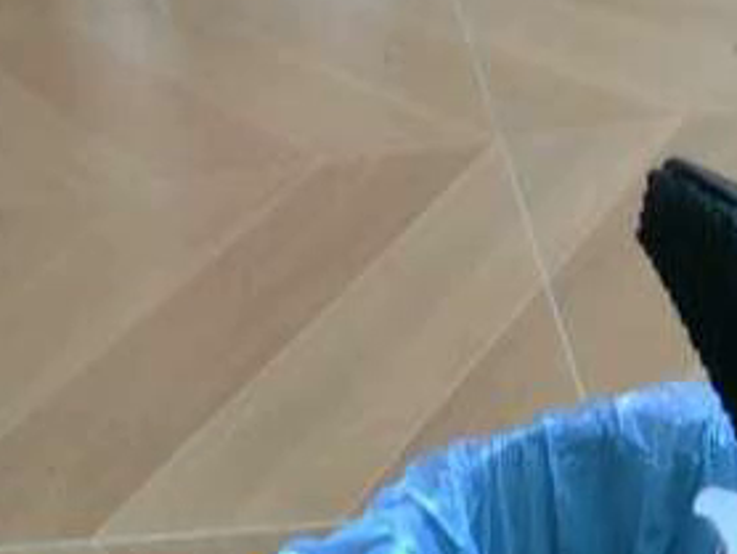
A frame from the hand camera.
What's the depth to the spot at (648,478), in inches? Estimated at 15.8 in.
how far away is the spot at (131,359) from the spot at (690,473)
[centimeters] Straight line: 55.7 cm.
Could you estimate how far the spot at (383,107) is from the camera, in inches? 42.6 in, roughly.
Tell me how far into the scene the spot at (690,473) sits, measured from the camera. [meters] Approximately 0.397 m.
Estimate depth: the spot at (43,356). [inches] It's 32.5 in away.
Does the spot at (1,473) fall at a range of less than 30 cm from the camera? No
